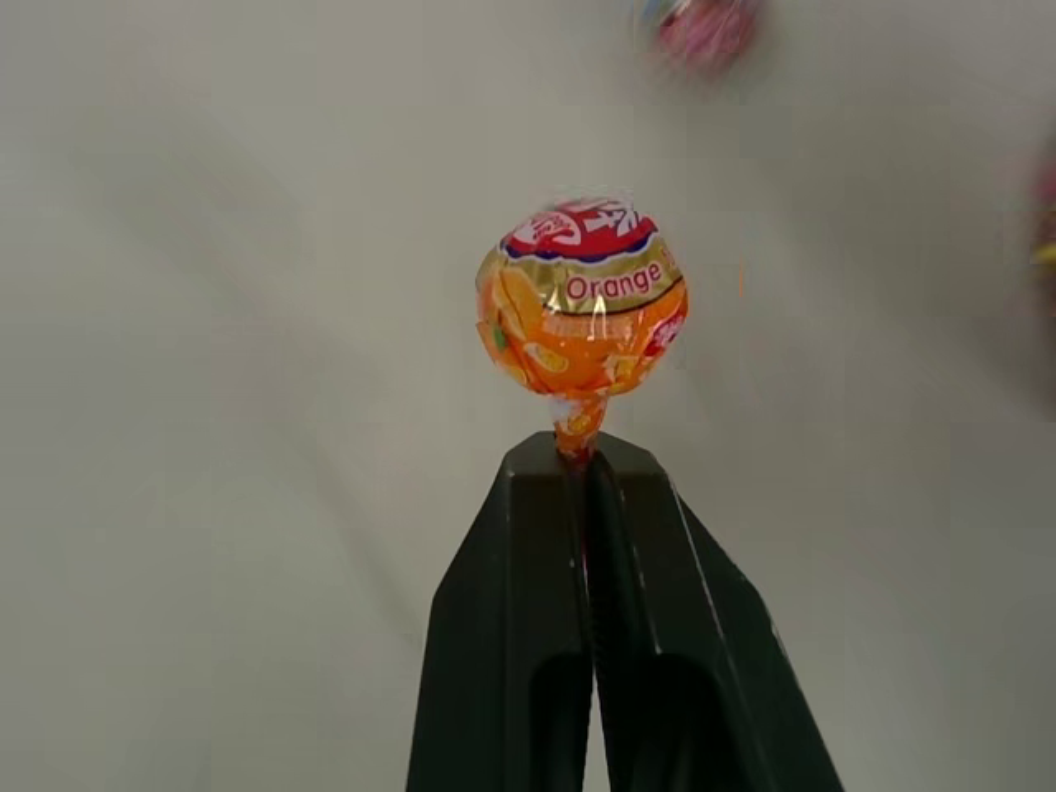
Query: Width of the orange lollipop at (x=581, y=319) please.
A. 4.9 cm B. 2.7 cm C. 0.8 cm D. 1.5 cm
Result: B. 2.7 cm
